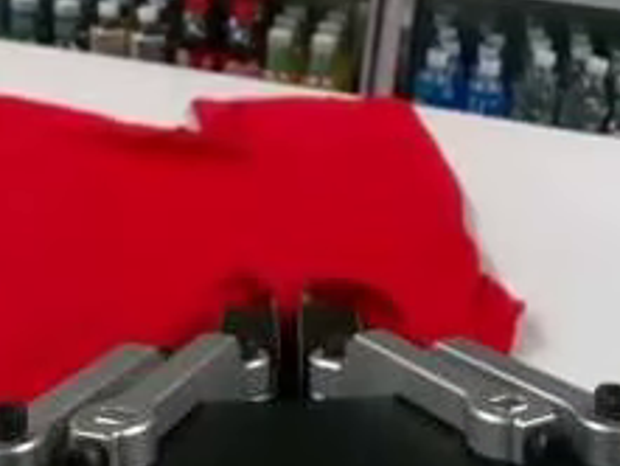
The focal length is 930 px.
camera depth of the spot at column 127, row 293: 414 millimetres.
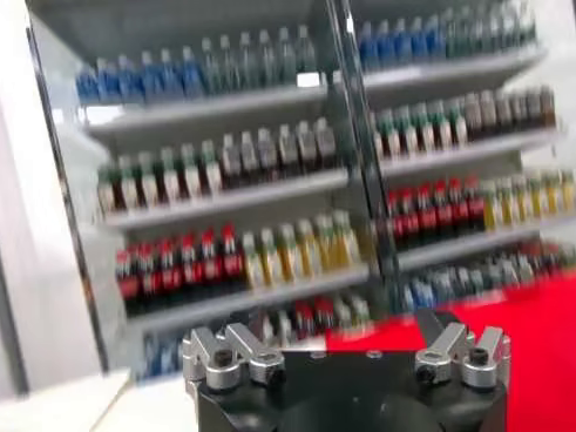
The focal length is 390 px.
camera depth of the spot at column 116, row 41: 1367 millimetres.
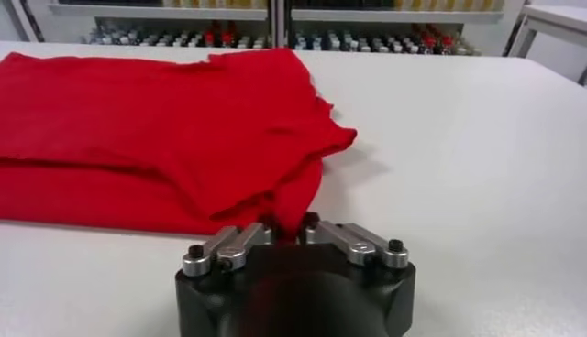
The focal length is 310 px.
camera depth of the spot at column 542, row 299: 184 millimetres.
